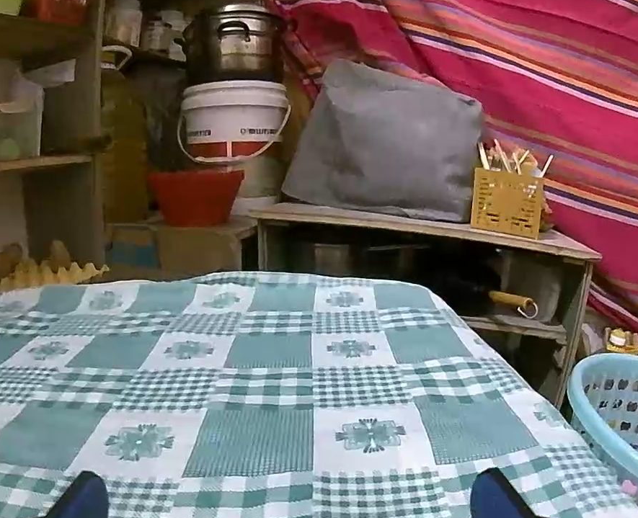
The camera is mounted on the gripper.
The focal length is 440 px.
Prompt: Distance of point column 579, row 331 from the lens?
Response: 33.9 inches

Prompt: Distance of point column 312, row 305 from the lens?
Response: 22.2 inches

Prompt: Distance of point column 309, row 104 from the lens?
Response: 52.4 inches

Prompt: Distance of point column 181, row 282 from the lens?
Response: 23.0 inches

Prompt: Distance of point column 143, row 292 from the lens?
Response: 22.4 inches

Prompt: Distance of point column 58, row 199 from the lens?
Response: 37.0 inches

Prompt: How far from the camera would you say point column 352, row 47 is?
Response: 47.8 inches

